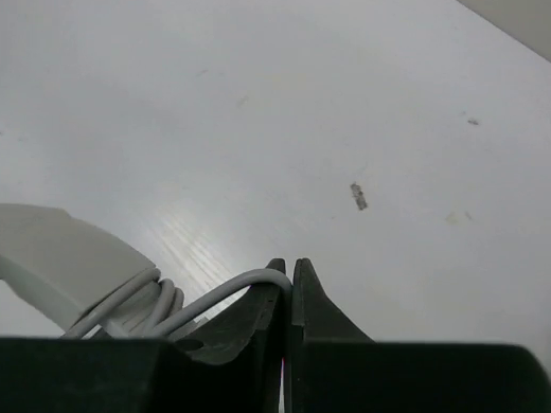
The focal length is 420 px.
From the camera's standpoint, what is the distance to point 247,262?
15.93 inches

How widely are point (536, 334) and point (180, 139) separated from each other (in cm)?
40.7

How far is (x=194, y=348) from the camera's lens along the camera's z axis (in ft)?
0.234

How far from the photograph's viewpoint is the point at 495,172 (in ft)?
1.420

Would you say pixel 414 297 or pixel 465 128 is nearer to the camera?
pixel 414 297

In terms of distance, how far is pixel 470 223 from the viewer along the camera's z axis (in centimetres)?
41.1

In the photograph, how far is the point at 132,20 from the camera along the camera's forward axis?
0.537 metres

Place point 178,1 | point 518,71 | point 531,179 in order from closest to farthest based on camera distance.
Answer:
point 531,179
point 518,71
point 178,1

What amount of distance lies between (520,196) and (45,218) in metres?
0.436

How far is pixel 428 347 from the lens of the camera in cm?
3.2

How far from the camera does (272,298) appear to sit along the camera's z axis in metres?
0.103

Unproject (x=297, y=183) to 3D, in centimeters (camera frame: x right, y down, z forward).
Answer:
(2.3, -2.4, 43.7)

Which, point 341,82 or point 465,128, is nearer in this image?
point 465,128

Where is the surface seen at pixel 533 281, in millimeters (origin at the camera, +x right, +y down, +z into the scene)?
(252, 73, 384)

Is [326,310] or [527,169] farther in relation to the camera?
[527,169]

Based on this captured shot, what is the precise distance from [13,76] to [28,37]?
6.0 centimetres

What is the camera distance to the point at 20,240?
13.2 cm

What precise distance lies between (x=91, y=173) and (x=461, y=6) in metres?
0.500

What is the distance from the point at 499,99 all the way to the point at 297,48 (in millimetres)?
249

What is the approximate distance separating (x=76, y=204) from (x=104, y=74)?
167mm

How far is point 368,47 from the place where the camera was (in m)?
0.508

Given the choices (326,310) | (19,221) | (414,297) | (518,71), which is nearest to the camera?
(326,310)

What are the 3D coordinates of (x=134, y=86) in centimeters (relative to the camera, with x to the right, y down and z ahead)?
(-16.3, -13.9, 49.5)
